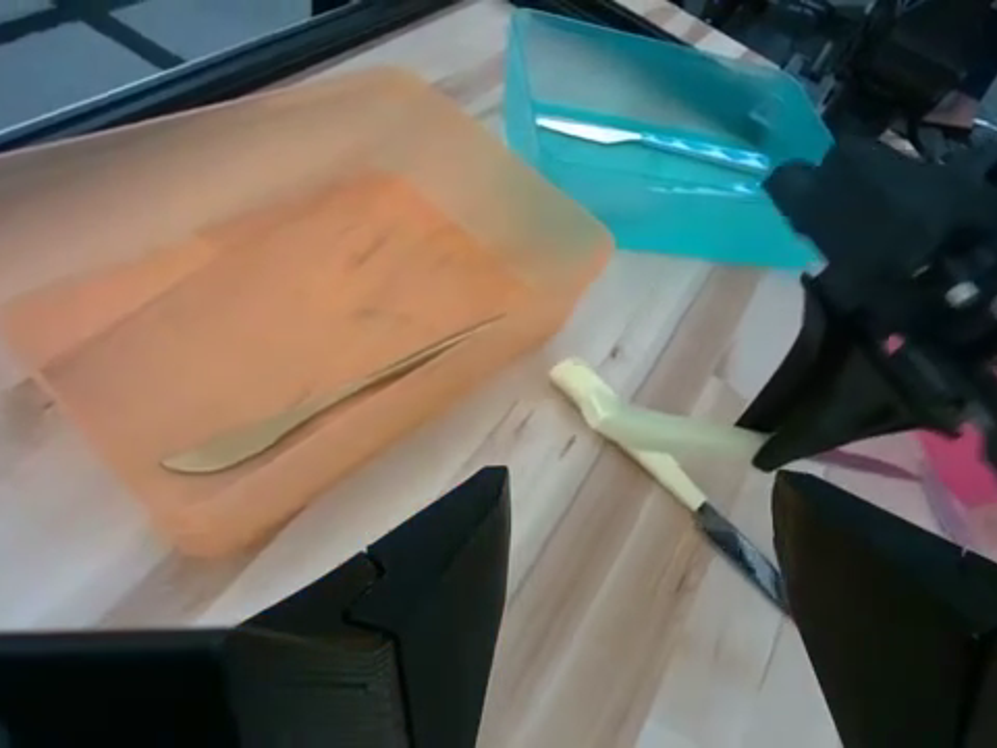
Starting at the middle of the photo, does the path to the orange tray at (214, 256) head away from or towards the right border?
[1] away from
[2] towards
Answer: 1
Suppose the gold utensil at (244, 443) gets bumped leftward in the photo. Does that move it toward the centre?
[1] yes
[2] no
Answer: 2
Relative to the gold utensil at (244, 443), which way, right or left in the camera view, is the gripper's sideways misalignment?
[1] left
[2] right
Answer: 2
